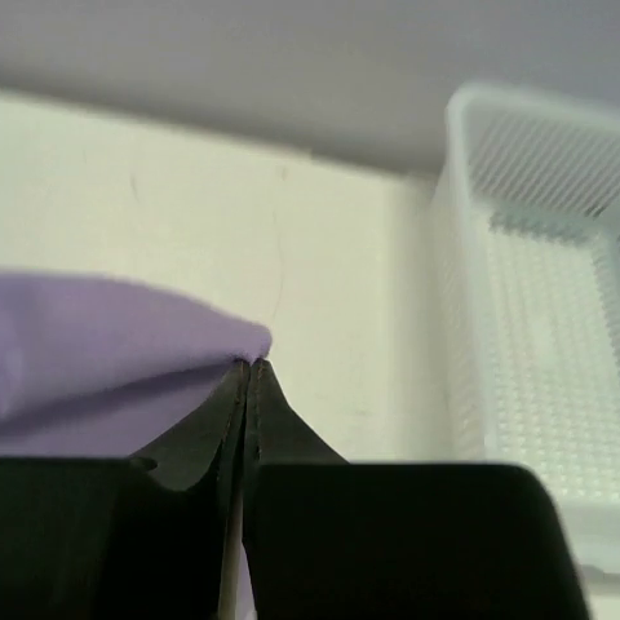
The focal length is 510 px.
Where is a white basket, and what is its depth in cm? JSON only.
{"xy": [558, 213], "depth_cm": 49.9}
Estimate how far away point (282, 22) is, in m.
0.371
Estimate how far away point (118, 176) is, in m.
0.436
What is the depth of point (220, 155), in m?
0.467
